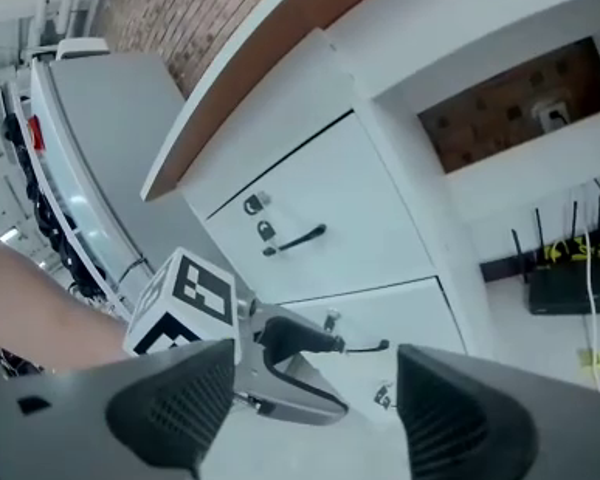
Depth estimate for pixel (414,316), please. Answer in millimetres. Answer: 259 millimetres.
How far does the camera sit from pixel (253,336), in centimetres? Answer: 20 centimetres.
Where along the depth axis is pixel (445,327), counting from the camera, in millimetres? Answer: 247 millimetres.
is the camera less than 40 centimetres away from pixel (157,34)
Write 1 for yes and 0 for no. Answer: 0
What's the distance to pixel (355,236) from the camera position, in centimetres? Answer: 25 centimetres.
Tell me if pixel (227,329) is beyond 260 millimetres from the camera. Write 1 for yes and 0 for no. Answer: 0
